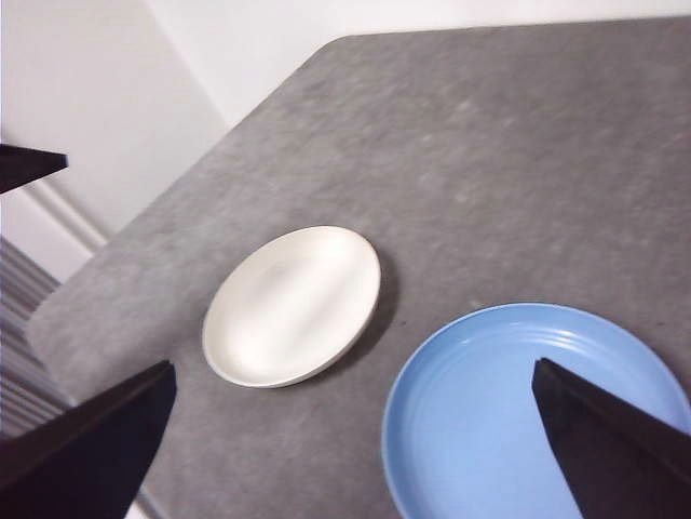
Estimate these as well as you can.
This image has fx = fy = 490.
- With columns numbered from the left edge, is the column shift that would bring the blue plate near (507,411) to the centre negative or positive?
A. negative B. positive
- A. negative
- Which thirds line would the blue plate near (507,411) have to cross the centre of the frame to reach: right or left?
A. right B. left
- B. left
